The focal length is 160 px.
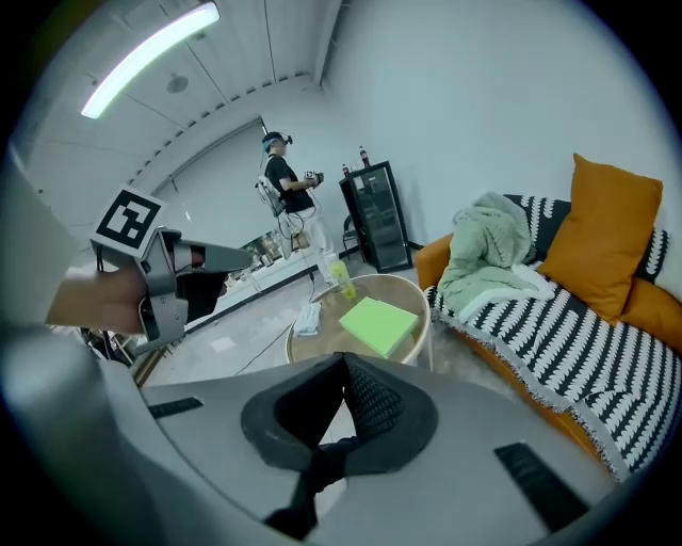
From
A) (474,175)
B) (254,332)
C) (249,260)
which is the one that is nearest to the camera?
(249,260)

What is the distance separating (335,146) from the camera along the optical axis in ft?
6.358

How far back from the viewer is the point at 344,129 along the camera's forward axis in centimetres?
186.0

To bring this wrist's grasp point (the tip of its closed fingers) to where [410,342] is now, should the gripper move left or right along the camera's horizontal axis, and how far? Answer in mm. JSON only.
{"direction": "right", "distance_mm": 202}

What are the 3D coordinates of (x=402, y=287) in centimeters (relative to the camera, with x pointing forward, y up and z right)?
(67.6, -5.0, 25.4)

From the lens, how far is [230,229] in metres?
2.223

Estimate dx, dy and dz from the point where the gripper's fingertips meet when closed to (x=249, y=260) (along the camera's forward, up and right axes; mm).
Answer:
(96, 74, -123)

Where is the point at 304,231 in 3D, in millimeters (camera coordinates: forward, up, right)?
(1478, 420, -380)

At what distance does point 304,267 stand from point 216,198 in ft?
5.943

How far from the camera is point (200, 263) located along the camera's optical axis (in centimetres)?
14.5

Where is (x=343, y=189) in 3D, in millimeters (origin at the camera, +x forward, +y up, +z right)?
(1630, 948, -4)

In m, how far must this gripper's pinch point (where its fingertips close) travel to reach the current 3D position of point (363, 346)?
0.422

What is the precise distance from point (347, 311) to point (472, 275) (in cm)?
56.0

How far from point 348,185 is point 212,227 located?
227.5 cm

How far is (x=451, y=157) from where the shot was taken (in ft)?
2.730

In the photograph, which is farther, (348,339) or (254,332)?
(254,332)

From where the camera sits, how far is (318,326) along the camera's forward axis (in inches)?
24.24

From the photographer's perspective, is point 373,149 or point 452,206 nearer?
point 452,206

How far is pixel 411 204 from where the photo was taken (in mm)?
1533

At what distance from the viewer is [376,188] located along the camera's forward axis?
1.298 m

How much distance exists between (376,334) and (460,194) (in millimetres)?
1161

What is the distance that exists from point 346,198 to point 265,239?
157.6 centimetres

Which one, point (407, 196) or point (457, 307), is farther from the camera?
point (407, 196)

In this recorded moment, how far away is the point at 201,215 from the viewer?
2.007 meters

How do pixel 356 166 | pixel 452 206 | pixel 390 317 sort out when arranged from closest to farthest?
pixel 390 317
pixel 452 206
pixel 356 166

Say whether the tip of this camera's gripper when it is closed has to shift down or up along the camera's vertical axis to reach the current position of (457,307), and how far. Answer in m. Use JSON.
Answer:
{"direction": "down", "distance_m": 0.068}

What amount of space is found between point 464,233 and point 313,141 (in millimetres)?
2359
